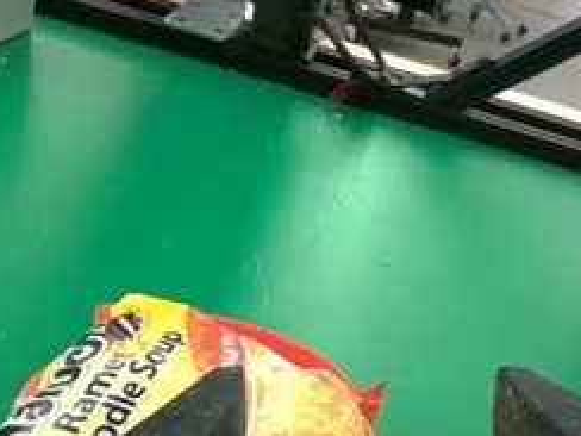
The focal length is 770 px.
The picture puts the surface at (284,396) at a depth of 22 cm.
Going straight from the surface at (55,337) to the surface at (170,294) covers 6 cm.
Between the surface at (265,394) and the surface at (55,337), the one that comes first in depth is the surface at (265,394).
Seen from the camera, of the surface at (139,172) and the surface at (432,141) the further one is the surface at (432,141).
